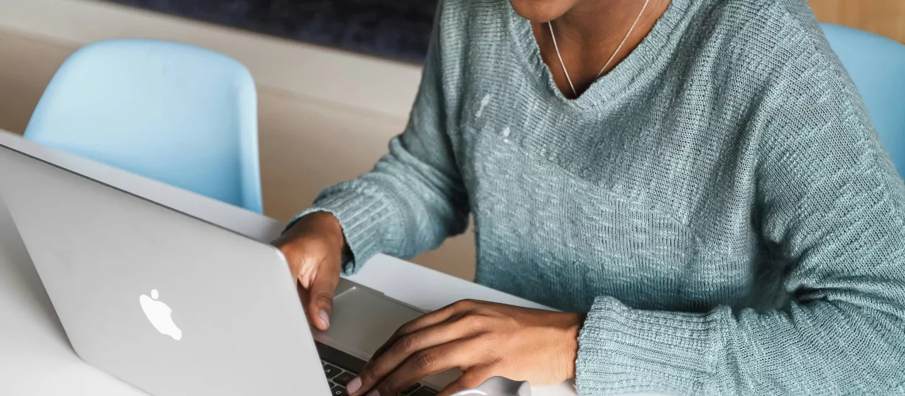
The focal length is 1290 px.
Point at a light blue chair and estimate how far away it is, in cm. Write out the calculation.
Position in the image: (158, 115)
Edges: (49, 85), (257, 144)
Apparent size = sqrt((257 - 49)^2 + (144 - 85)^2) = 216 px
Physical size: about 41.0 cm
Depth = focal length * physical size / apparent size = 1290 * 41.0 / 216 = 244.9 cm
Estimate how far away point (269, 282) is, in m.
1.34
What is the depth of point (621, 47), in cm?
176.7
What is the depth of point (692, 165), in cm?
168.7
